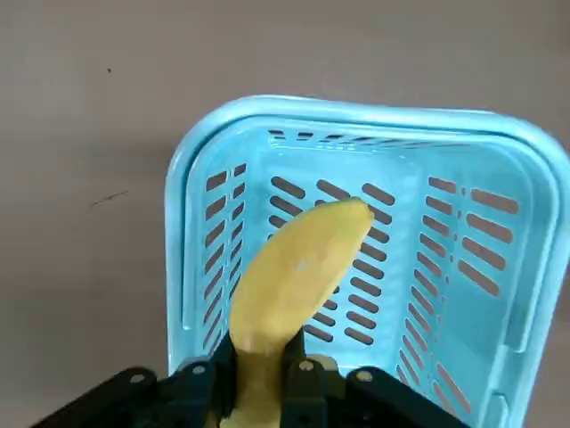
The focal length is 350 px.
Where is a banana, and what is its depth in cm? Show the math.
Location: (304, 262)
Opposite edges: (237, 288), (306, 320)
Size in pixels = sqrt((306 - 237)^2 + (320 - 288)^2) = 76 px
Actual size ≈ 2.9 cm
Distance = focal length * actual size / size in pixels = 350 * 2.9 / 76 = 13.4 cm
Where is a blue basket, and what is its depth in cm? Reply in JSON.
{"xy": [443, 302], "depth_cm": 25.8}
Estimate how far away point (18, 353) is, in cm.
35.4
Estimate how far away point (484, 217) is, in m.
0.212
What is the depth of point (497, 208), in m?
0.202
